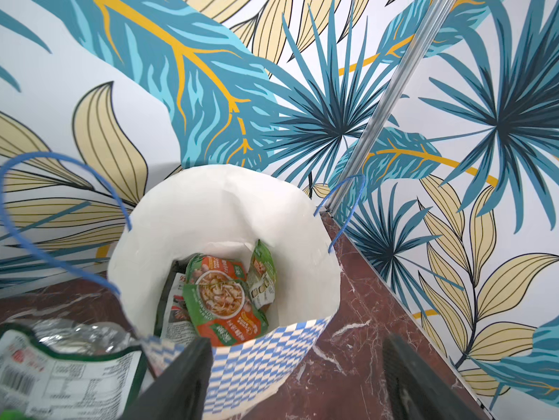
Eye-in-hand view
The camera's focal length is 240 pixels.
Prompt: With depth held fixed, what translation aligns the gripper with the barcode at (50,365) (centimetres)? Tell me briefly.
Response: Roughly 25.9 cm to the left and 16.1 cm down.

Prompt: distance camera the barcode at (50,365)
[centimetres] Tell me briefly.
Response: Approximately 24.9 cm.

